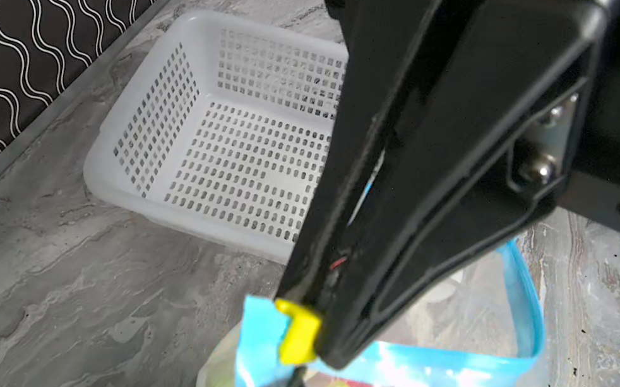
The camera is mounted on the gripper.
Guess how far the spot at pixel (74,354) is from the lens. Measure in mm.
approx. 390mm

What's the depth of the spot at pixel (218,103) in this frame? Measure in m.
approx. 0.552m

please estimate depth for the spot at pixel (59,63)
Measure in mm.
approx. 539mm

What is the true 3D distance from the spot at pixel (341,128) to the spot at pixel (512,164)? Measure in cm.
approx. 4.7cm

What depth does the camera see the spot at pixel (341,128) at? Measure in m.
approx. 0.097m

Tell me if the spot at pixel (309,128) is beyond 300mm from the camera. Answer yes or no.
yes

